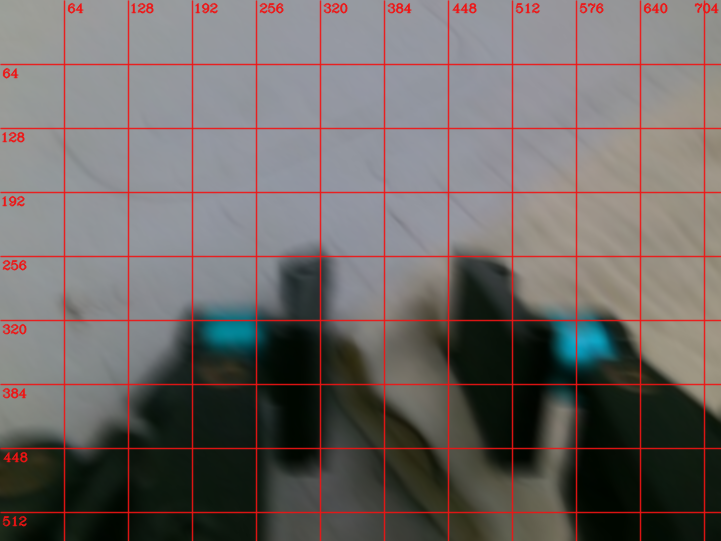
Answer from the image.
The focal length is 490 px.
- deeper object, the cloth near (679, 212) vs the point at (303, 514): The cloth near (679, 212).
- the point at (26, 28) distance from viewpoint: 6 in.
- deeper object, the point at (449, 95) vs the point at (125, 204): The point at (449, 95).
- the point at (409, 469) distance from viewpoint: 4 in.
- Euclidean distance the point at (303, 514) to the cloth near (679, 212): 6 in.
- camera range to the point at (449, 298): 4 in.
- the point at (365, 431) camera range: 4 in.
